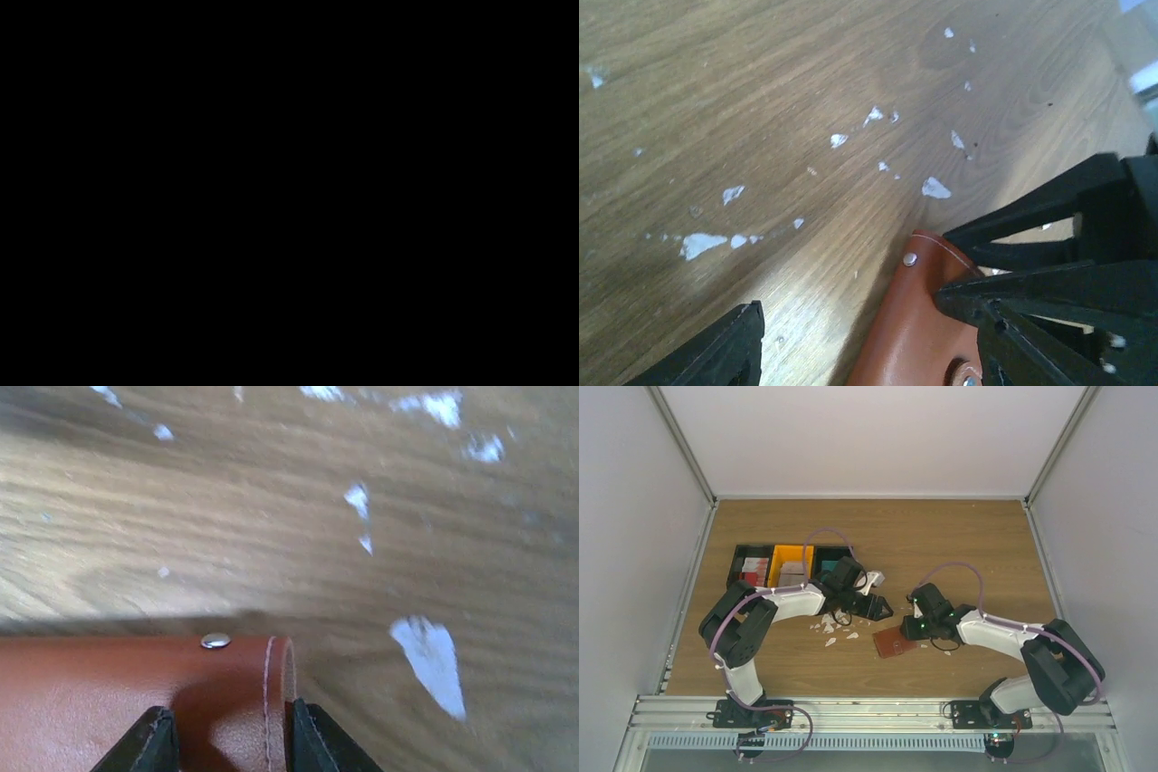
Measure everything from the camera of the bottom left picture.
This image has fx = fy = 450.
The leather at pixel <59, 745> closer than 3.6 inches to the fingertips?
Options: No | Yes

Yes

